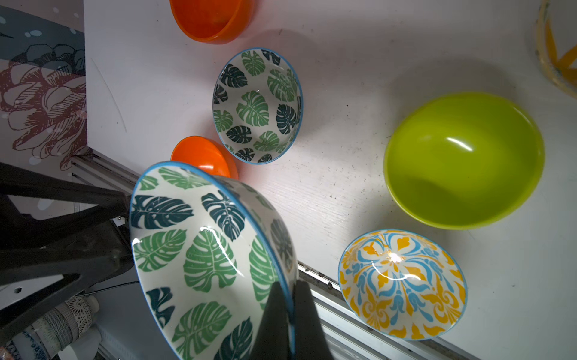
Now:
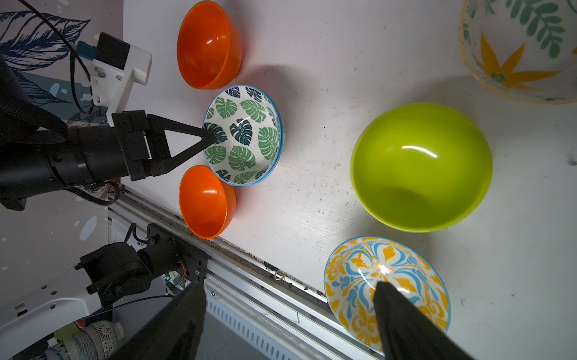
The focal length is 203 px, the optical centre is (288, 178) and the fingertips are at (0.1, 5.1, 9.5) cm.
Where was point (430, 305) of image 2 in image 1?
[441, 295]
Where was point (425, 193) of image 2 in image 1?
[453, 189]
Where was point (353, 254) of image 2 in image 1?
[366, 243]
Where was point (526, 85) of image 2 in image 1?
out of view
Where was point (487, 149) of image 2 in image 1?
[541, 150]
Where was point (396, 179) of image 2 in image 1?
[425, 171]
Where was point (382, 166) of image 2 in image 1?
[414, 156]
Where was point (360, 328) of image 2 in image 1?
[369, 313]
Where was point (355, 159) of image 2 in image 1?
[391, 146]
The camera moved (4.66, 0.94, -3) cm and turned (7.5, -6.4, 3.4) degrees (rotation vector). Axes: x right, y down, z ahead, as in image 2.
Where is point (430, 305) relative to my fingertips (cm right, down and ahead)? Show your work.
Same point in image 1: (441, 295)
Lens distortion: small
Corrected for the turn = (441, 295) rotated by (-7.5, 6.4, -3.4) degrees = (507, 337)
Shift in x = 507 − 430 = 77 px
Pixels from centre = 507 − 288 = 219 px
Depth = (focal length × move right − pixels from centre × move ahead) ÷ shift = (203 × 4.66 − 219 × (-3)) ÷ 77 = (945.98 − (-657)) ÷ 77 = 1602.98 ÷ 77 = 20.8 cm
Right of the camera ≈ 14.6 cm
Down from the camera ≈ 12.3 cm
Offset = (right, down, depth) − fingertips = (14.6, 12.3, 20.8) − (0.1, 5.1, 9.5) = (14.5, 7.2, 11.3) cm
Between the fingers? no
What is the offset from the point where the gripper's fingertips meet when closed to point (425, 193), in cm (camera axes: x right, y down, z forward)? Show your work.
Same point in image 1: (453, 189)
Lens distortion: small
Corrected for the turn = (453, 189) rotated by (-7.5, 6.4, -3.4) degrees = (499, 207)
Shift in x = 499 − 425 = 74 px
Pixels from centre = 499 − 288 = 211 px
Depth = (focal length × move right − pixels from centre × move ahead) ÷ shift = (203 × 4.66 − 211 × (-3)) ÷ 74 = (945.98 − (-633)) ÷ 74 = 1578.98 ÷ 74 = 21.3 cm
Right of the camera = (x − centre x) × depth ÷ focal length = (425 − 288) × 21.3 ÷ 203 = 14.4 cm
Down from the camera = (y − centre y) × depth ÷ focal length = (193 − 178) × 21.3 ÷ 203 = 1.6 cm
Offset = (right, down, depth) − fingertips = (14.4, 1.6, 21.3) − (0.1, 5.1, 9.5) = (14.3, -3.5, 11.8) cm
Between the fingers? no
